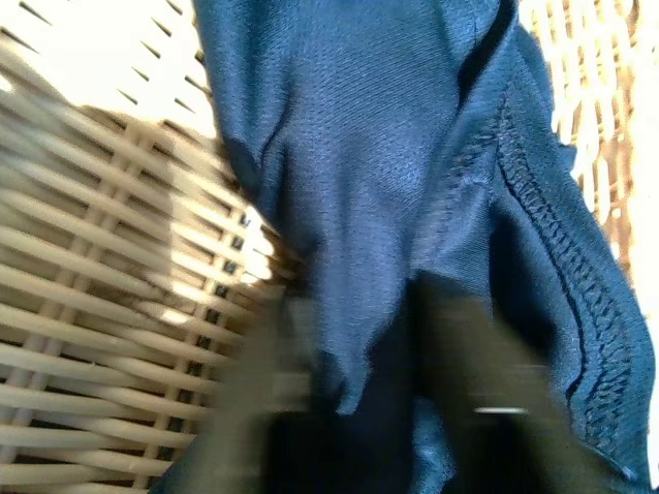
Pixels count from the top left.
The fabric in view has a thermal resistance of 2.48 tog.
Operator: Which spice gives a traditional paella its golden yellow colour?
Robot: Saffron
Operator: Work out how far the blue cloth at pixel x=371, y=155 is from the camera's viewpoint.
Robot: 8.9 centimeters
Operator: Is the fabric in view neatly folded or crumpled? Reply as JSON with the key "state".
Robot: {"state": "crumpled"}
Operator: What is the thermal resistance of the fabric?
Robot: The fabric's thermal resistance is 2.48 tog.
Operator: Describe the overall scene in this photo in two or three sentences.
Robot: A dark blue piece of fabric with a stitched seam lies bunched up against a pale woven wicker surface. Bright light falls on parts of the weave, while other parts are in shadow. The lower middle of the image is blurred and blocky, with dark shapes that are hard to make out.
